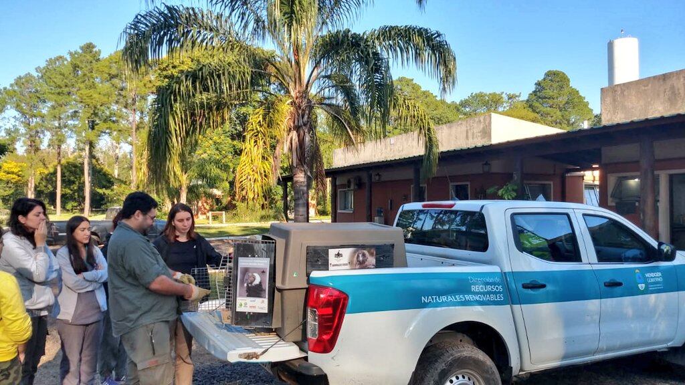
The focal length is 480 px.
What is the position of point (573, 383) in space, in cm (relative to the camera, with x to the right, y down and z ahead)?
(217, 180, 450)

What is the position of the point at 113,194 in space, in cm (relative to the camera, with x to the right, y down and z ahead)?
(-2168, 16, 4541)

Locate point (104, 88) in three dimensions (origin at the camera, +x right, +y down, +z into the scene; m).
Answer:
(-19.96, -8.73, 40.28)

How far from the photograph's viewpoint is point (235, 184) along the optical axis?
29.6ft

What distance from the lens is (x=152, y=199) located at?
3.39 m

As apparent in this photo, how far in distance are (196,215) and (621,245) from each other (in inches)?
1390

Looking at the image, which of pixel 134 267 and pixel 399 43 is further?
pixel 399 43

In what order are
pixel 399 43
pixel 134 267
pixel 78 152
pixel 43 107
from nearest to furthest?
pixel 134 267, pixel 399 43, pixel 43 107, pixel 78 152

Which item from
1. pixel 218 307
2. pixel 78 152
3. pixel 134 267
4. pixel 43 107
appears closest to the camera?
pixel 134 267

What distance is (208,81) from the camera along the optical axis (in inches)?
349

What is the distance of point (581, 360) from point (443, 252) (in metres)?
1.35

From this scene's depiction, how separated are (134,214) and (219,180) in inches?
1219

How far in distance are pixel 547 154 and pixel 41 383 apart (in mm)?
9914

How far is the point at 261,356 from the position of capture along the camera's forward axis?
2.88 m

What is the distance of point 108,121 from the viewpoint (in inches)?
1651

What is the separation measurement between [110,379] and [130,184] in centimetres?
4596

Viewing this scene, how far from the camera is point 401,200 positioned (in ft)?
57.1

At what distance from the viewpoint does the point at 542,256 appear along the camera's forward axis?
3869 millimetres

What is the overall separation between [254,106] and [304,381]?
342 inches

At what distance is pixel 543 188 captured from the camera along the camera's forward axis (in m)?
14.4

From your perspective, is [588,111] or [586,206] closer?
[586,206]

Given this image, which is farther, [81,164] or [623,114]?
[81,164]

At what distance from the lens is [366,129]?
34.6 ft
